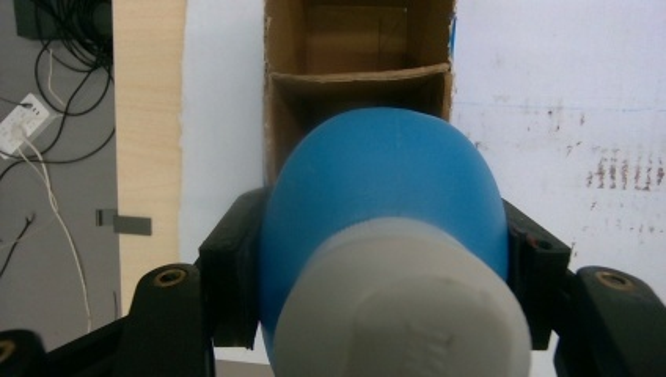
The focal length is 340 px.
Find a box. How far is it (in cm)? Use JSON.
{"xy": [357, 52], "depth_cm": 33.2}
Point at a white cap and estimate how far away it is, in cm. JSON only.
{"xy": [401, 310], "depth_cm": 5.0}
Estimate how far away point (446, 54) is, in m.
0.180
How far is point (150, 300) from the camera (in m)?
0.061
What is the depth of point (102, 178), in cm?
108.1
